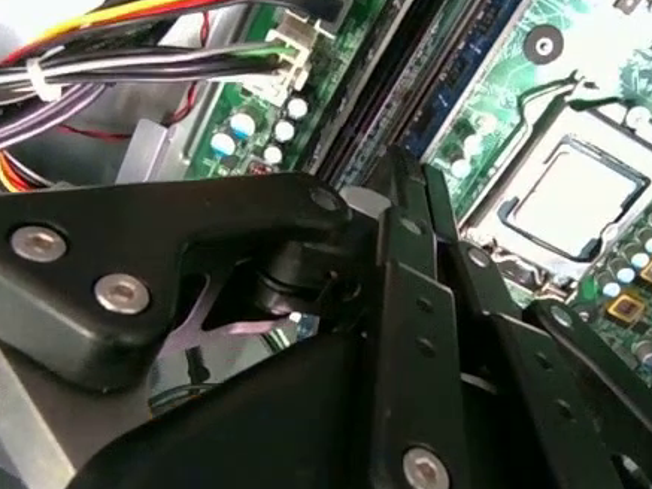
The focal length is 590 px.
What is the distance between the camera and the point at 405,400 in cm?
7.4

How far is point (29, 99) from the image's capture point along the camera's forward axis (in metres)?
0.144

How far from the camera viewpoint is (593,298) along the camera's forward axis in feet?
0.708

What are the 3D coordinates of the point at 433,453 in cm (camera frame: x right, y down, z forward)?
(1.2, 2.4, 6.8)

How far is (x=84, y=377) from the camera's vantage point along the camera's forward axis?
0.243ft

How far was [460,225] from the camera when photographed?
20.3 cm

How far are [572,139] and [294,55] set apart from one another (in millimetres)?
92

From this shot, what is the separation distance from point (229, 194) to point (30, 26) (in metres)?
0.146

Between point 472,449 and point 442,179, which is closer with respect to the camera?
point 472,449

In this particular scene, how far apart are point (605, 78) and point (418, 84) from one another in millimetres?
58

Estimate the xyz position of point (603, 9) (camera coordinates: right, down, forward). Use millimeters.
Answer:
(82, -69, 166)

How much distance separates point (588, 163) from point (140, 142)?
0.496 ft

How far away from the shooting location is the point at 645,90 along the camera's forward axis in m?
0.176

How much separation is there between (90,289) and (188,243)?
0.062 feet

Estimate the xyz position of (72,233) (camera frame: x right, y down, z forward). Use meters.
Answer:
(-0.034, -0.002, 0.081)

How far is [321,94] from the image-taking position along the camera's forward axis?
0.591ft

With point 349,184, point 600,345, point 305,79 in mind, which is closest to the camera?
point 600,345

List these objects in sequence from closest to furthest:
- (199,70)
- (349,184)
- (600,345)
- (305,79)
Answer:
(600,345) < (199,70) < (305,79) < (349,184)

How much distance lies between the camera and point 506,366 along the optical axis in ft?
0.304

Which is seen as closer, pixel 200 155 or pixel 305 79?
pixel 305 79

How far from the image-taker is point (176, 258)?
0.086m

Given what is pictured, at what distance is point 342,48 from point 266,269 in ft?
0.297

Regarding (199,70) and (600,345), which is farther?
(199,70)
